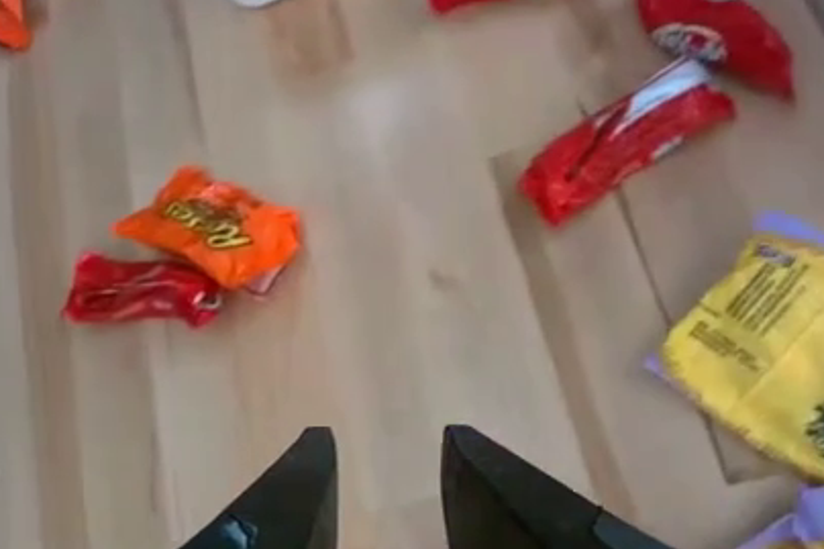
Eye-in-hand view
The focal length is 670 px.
<question>Tell me the sideways distance I'd have to cover to line up with the yellow packet at x=804, y=354. Use centimeters.</question>
<answer>right by 14.3</answer>
<question>What is the distance between the camera and the yellow packet at x=804, y=354 in centimeters?</question>
<answer>21.9</answer>
